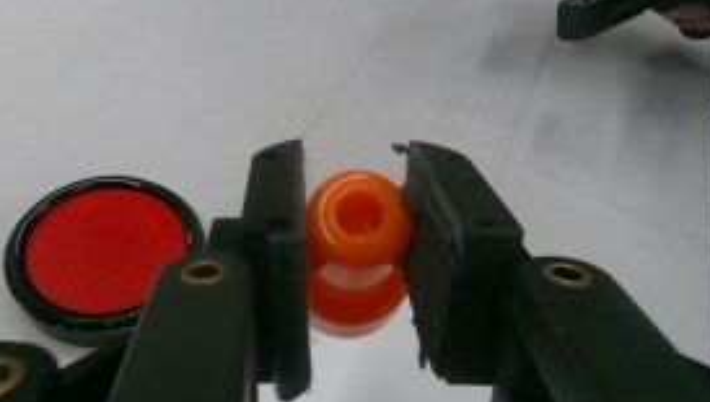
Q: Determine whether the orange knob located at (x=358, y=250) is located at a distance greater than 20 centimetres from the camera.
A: no
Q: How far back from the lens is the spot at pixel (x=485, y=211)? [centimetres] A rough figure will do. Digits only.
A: 9
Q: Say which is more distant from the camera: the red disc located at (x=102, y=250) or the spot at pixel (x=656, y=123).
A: spot at pixel (x=656, y=123)
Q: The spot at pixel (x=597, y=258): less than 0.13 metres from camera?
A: no
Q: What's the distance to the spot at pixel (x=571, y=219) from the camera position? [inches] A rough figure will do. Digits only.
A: 11
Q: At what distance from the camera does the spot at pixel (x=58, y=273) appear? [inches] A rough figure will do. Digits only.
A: 7
